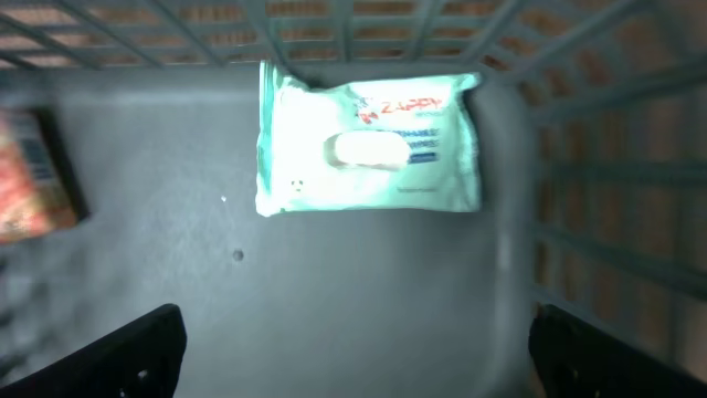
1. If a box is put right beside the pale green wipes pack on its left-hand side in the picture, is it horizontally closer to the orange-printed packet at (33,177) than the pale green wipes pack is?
Yes.
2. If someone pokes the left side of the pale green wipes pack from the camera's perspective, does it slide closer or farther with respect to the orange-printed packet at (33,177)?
Farther.
